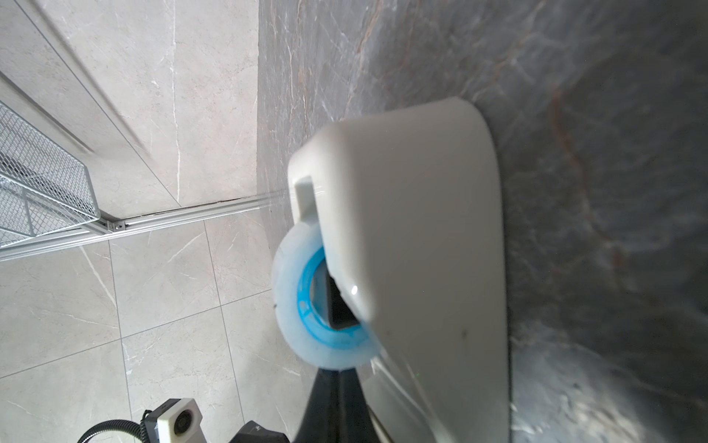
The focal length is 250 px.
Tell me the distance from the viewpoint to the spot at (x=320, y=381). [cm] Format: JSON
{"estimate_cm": 7.7}
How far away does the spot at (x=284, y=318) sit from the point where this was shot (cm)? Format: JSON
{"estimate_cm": 7.4}
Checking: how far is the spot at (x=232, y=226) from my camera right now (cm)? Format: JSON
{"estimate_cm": 83.0}
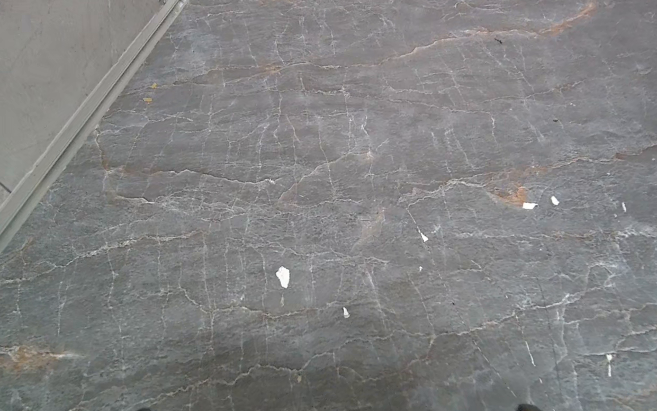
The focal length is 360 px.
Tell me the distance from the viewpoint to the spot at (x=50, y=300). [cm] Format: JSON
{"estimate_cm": 16.5}
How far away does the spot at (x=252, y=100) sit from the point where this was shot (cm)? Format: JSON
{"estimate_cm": 24.2}
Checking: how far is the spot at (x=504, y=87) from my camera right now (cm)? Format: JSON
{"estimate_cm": 23.7}
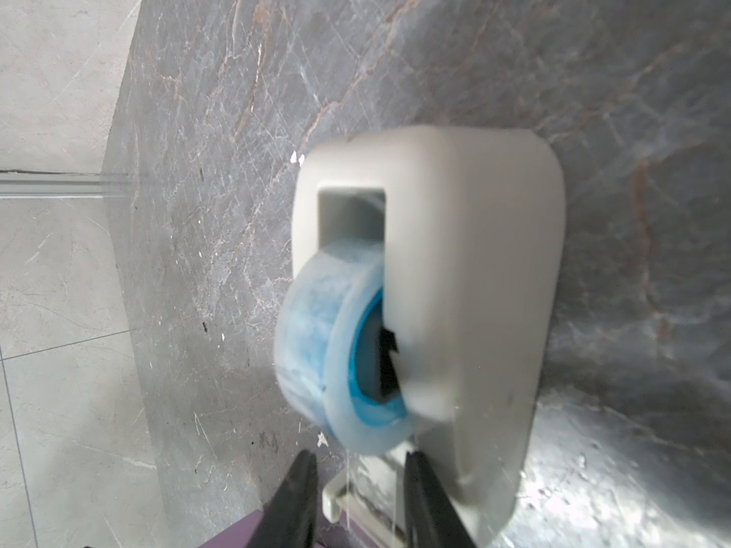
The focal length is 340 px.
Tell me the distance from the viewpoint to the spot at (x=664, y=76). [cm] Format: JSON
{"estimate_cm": 7.2}
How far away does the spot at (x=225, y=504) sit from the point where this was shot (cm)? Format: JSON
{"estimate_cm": 34.1}
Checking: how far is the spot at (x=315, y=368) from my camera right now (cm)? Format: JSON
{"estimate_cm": 6.8}
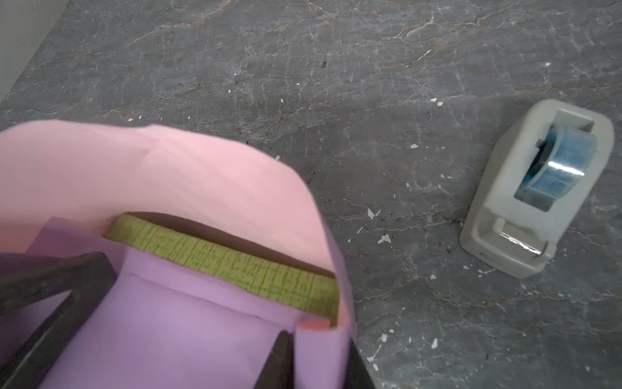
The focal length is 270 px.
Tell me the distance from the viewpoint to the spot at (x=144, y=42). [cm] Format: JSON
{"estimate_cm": 39.8}
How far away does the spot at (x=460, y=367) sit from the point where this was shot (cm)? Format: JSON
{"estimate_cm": 19.0}
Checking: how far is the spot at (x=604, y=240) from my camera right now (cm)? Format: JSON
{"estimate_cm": 19.7}
